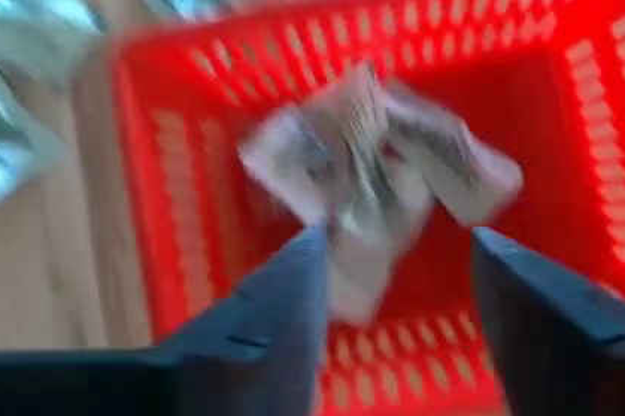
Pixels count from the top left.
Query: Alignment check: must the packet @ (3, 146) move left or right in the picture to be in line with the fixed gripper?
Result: right
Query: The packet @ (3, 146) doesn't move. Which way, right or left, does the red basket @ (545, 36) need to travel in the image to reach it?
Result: left
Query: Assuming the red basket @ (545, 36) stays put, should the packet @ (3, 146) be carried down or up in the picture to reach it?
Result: up
